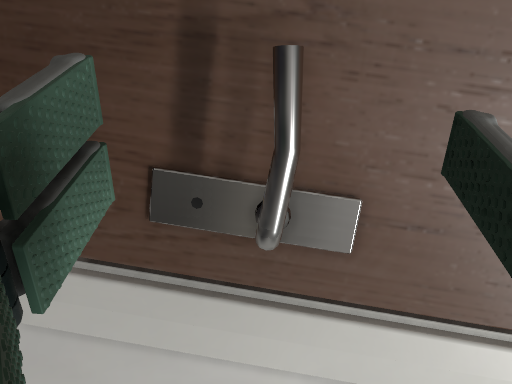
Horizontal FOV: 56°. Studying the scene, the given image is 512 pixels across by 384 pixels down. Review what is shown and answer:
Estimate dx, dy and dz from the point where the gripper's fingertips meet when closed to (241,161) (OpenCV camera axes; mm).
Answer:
(-17, -7, 163)

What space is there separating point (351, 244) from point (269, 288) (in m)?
0.072

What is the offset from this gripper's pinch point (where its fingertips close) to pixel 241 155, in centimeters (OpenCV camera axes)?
(-1.7, -1.1, 16.2)

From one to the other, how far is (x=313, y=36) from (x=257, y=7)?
4.0cm

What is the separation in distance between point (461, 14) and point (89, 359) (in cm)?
37.9

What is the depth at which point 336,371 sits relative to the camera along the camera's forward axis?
1.194 ft

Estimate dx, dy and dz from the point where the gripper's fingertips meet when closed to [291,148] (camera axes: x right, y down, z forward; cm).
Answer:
(1.3, -0.9, 9.1)

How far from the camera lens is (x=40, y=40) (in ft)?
1.079

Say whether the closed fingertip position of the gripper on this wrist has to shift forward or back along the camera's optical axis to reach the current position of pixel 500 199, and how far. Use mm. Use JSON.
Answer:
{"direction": "back", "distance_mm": 32}

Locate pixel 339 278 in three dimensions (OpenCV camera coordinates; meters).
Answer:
(0.062, 0.064, 0.357)

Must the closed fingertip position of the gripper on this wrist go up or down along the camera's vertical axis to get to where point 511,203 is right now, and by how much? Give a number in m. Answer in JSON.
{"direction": "down", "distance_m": 0.018}

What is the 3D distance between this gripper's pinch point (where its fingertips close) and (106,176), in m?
0.068

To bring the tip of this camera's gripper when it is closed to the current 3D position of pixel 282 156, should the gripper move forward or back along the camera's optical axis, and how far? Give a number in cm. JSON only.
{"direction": "forward", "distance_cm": 9.3}

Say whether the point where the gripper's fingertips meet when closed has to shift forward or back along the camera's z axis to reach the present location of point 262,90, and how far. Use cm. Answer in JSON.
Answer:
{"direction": "forward", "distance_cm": 14.7}

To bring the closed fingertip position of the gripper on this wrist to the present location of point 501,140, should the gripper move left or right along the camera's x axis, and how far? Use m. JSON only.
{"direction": "right", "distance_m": 0.071}

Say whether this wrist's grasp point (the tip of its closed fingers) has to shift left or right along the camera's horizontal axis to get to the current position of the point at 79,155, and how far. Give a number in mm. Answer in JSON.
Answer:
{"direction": "left", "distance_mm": 71}

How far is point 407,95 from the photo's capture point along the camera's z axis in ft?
1.028

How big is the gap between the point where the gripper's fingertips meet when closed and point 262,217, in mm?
111

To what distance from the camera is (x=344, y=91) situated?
0.317 m

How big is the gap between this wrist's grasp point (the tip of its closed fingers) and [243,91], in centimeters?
15.9
